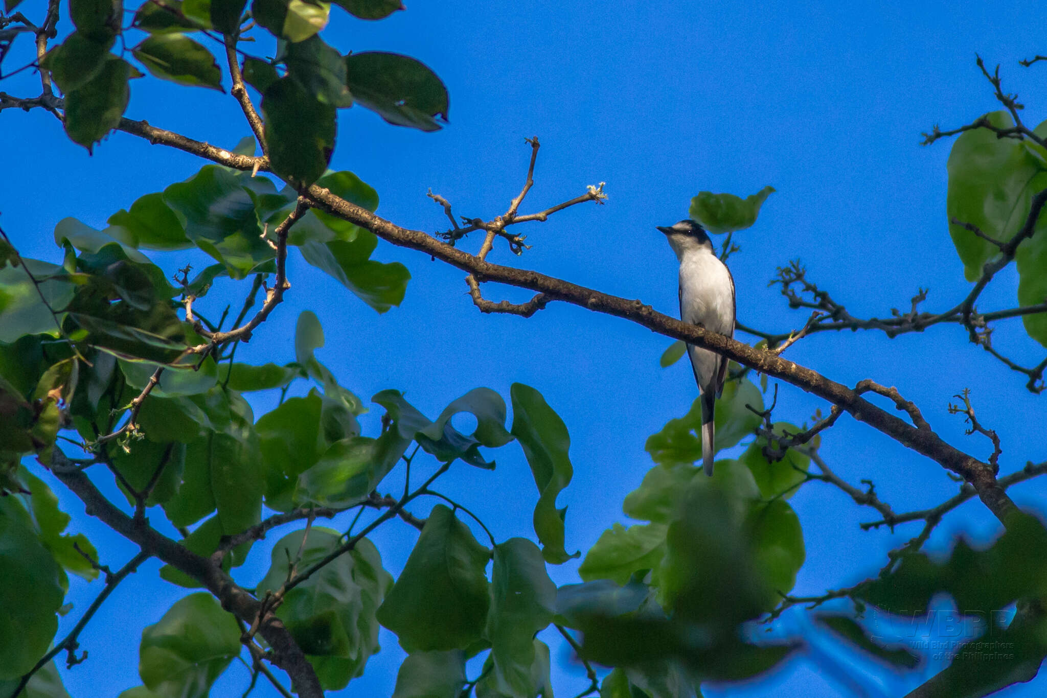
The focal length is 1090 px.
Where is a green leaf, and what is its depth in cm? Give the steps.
Position in the image: (544, 465)
Endpoints: (530, 387), (559, 563)
Size in pixels = √((559 − 530)² + (563 − 387)²) = 178 px
Real size ≈ 12.7 cm
Distance = focal length × real size / size in pixels = 1090 × 12.7 / 178 = 77.8 cm
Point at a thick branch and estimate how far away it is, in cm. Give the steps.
Position in the image: (634, 314)
Endpoints: (124, 119), (1010, 503)
Size in pixels = √((1010 − 124)² + (503 − 119)²) = 966 px
Real size ≈ 67.0 cm
Distance = focal length × real size / size in pixels = 1090 × 67.0 / 966 = 75.6 cm
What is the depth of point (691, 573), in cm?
43.7
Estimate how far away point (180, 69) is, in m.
0.60
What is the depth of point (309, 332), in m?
0.93
